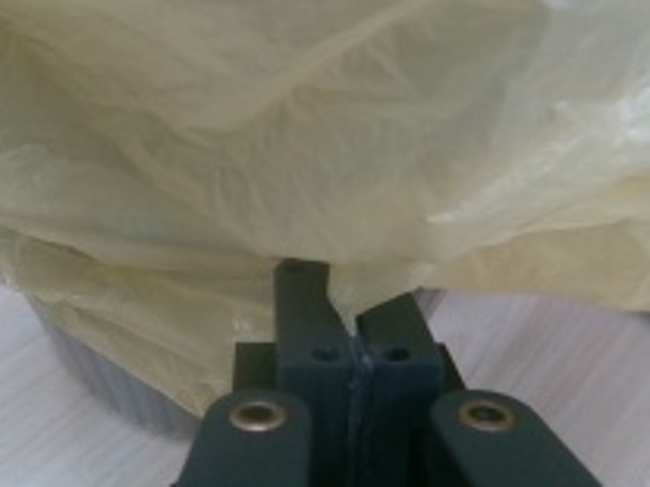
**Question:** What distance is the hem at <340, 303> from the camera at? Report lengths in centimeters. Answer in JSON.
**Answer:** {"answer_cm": 9.3}

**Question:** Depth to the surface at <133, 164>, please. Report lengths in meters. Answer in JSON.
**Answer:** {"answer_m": 0.099}

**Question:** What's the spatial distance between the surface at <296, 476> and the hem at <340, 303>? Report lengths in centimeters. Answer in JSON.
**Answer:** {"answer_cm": 3.4}

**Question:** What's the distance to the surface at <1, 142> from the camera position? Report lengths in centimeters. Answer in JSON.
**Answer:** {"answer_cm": 9.5}

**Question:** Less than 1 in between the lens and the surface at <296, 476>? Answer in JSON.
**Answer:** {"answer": false}

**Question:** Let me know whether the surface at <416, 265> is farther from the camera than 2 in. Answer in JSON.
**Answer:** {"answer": true}

